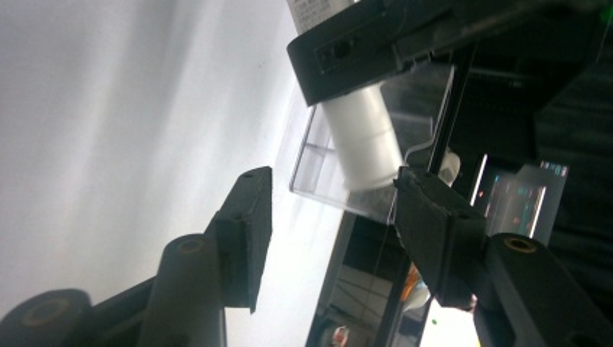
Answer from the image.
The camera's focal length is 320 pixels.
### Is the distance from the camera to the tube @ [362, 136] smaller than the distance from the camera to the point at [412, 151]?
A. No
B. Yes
B.

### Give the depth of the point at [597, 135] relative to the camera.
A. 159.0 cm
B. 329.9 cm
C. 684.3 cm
A.

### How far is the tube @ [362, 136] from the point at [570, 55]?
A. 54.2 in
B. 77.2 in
A.

